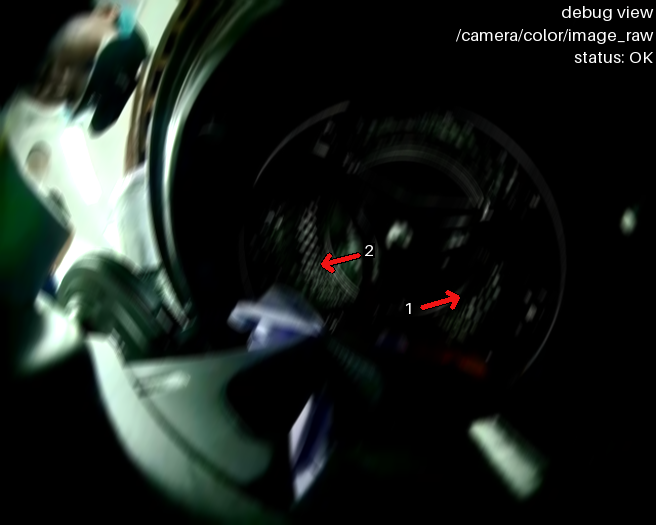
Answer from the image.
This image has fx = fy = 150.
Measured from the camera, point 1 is 36 cm away.
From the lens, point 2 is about 54 cm away.
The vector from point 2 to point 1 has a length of 44 cm.
